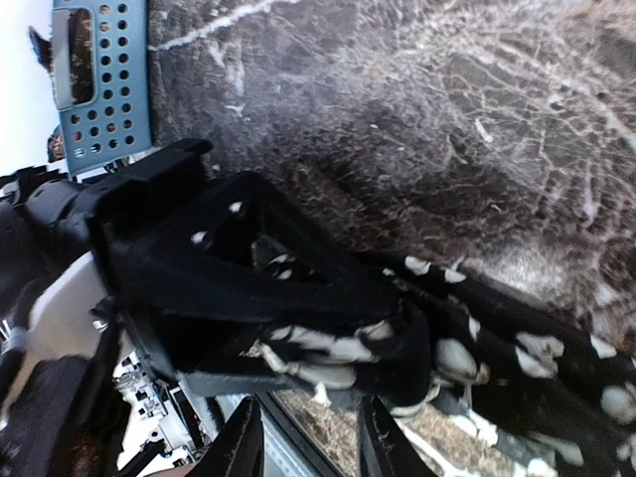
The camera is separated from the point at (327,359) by 0.093 m.
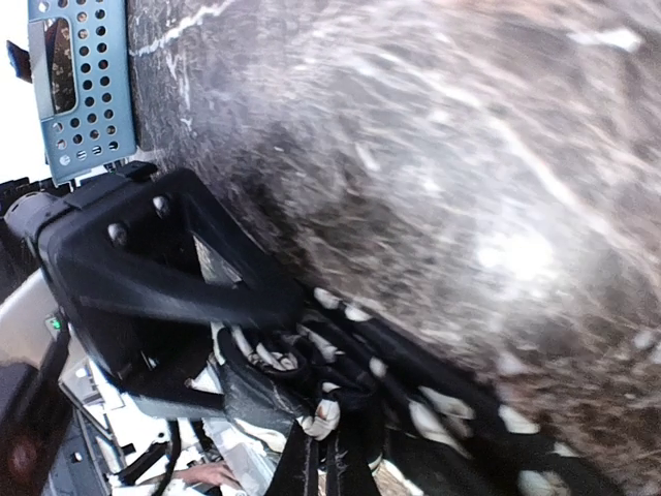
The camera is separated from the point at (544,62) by 0.037 m.
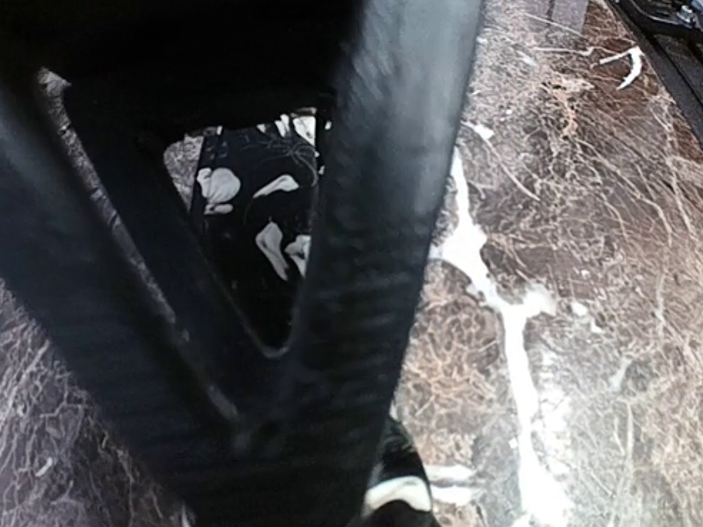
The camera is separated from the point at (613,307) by 0.128 m.
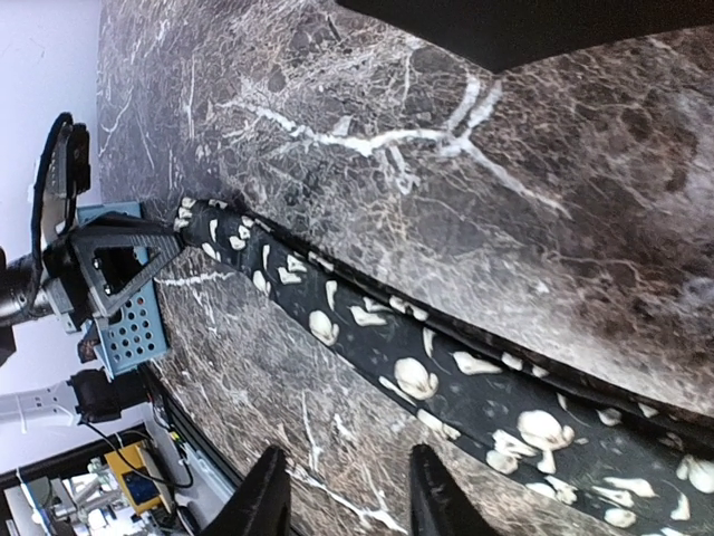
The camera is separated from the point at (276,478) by 0.079 m.
